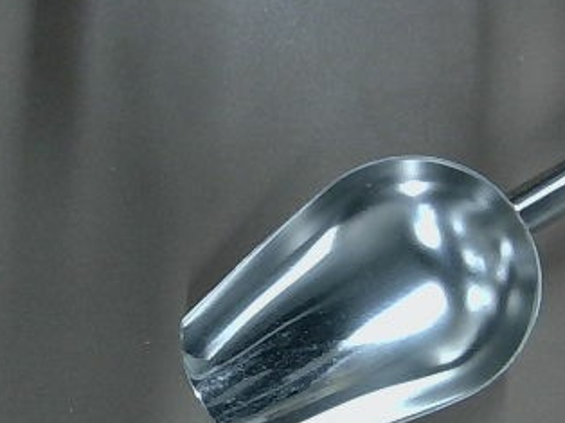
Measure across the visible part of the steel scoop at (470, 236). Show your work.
Real size ≈ 7.8 cm
Edges: (442, 161), (515, 354)
Size in the image = √((515 − 442)² + (354 − 161)²) = 206 px
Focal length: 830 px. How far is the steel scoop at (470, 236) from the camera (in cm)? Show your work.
Distance = focal length × real size / size in the image = 830 × 7.8 / 206 = 31.4 cm
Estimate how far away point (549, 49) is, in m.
0.356
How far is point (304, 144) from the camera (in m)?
0.357
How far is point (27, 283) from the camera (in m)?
0.358
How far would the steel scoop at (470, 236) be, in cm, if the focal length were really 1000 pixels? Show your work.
Distance = focal length × real size / size in the image = 1000 × 7.8 / 206 = 37.9 cm
